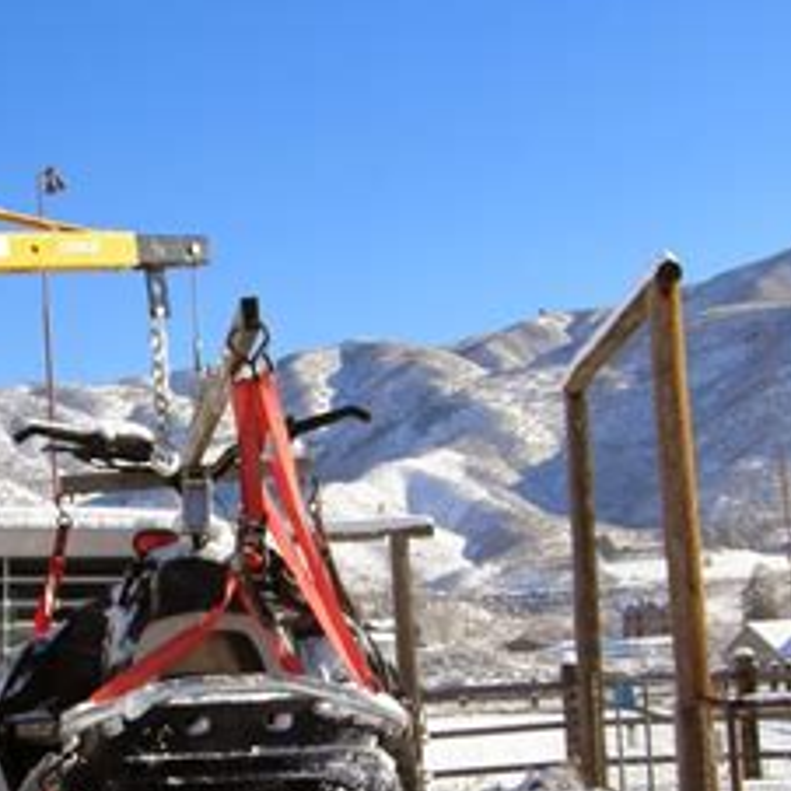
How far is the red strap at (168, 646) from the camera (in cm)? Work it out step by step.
Endpoints: (94, 703), (238, 576)
True span: about 36.1 cm
Apparent span = sqrt((238 - 94)^2 + (703 - 576)^2) = 192 px
Focal length: about 1600 px
Depth = focal length * true span / apparent span = 1600 * 36.1 / 192 = 300.8 cm
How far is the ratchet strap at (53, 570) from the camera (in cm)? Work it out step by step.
Endpoints: (66, 514), (39, 637)
True span: about 33.9 cm
Apparent span = sqrt((66 - 39)^2 + (637 - 514)^2) = 126 px
Depth = focal length * true span / apparent span = 1600 * 33.9 / 126 = 430.5 cm
